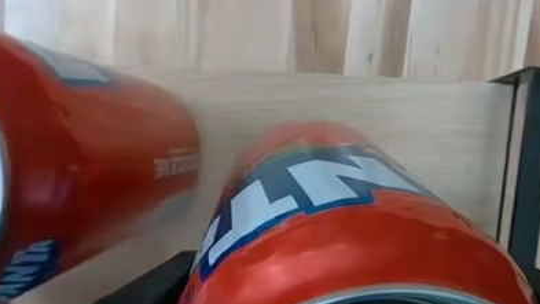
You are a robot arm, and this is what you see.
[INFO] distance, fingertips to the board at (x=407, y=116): 10.8 cm.
